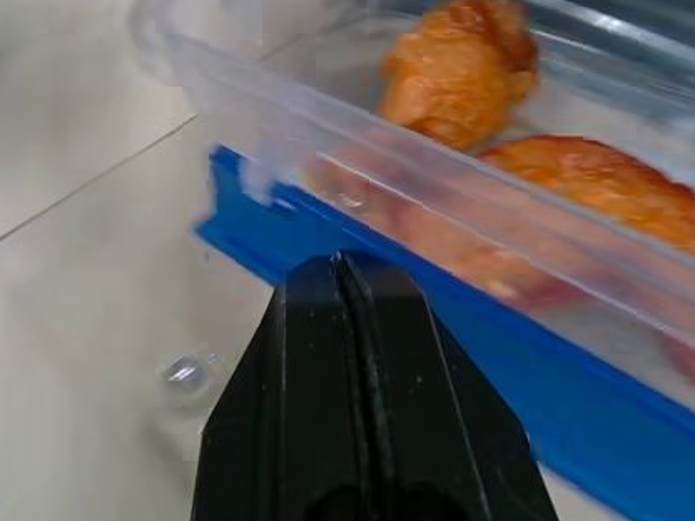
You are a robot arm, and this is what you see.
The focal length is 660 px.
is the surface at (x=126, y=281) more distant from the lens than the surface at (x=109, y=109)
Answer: no
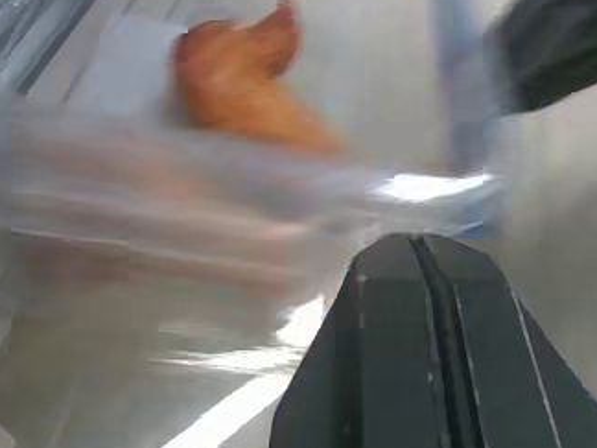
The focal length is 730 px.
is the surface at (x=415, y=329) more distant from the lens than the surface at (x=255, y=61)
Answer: no
